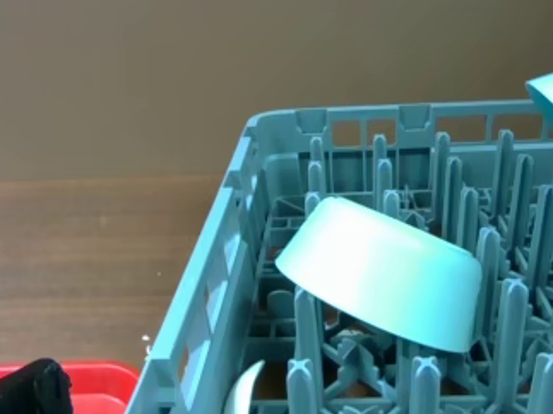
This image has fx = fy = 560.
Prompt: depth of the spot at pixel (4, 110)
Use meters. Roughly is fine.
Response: 0.63 m

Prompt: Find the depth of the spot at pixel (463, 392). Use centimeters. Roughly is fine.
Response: 31 cm

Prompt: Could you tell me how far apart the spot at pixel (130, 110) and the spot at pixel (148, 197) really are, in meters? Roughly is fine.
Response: 0.10 m

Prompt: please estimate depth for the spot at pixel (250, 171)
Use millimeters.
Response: 442 mm

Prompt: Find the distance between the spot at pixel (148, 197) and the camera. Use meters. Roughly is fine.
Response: 0.60 m

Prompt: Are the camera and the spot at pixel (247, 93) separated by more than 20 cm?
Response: yes

